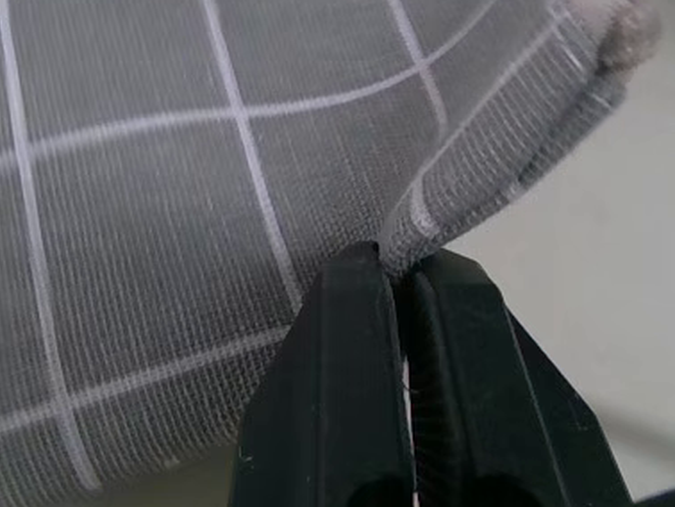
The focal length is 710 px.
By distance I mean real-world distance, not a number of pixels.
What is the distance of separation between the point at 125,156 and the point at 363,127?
0.123 feet

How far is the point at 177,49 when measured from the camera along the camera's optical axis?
4.64 inches

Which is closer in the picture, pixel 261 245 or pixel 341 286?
pixel 341 286

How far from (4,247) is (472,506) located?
0.255ft

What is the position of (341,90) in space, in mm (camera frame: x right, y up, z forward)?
(1, 27, 115)

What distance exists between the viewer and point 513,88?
7.7 centimetres

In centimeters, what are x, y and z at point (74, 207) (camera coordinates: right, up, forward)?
(-4.0, 0.7, 10.6)

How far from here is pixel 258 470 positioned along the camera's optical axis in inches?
2.42

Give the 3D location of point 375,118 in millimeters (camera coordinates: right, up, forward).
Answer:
(6, 22, 112)

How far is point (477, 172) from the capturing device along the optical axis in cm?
7.7

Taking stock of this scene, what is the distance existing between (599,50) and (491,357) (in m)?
0.034

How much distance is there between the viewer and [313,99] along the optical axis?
115 millimetres

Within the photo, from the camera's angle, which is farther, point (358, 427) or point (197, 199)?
point (197, 199)

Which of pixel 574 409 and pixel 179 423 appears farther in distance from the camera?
pixel 179 423

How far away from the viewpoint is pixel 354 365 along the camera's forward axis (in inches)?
2.61

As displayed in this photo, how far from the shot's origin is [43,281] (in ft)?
0.334

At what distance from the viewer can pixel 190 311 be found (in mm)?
101

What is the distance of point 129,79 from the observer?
0.378 feet

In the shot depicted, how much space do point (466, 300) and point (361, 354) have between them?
0.013 metres

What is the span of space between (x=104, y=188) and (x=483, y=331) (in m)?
0.065

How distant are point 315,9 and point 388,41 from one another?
0.015 m
